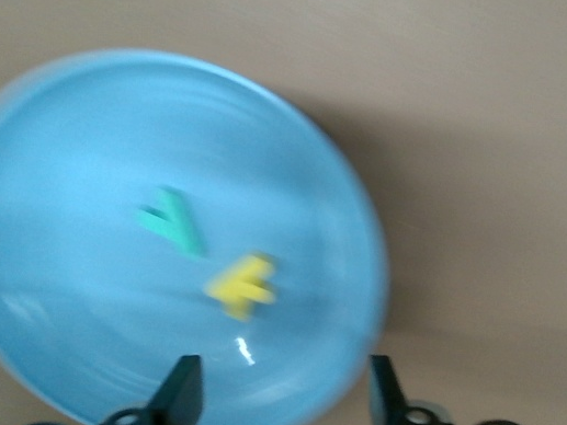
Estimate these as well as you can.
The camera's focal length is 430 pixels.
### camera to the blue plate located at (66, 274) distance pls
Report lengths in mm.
Around 221mm.

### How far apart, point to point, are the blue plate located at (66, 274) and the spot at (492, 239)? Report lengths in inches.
About 8.4in.

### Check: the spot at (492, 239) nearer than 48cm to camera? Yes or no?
Yes

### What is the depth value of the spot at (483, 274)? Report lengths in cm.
I'd say 20.7cm.

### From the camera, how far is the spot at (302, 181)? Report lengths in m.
Looks like 0.193m.

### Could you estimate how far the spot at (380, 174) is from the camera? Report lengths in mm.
About 196mm.

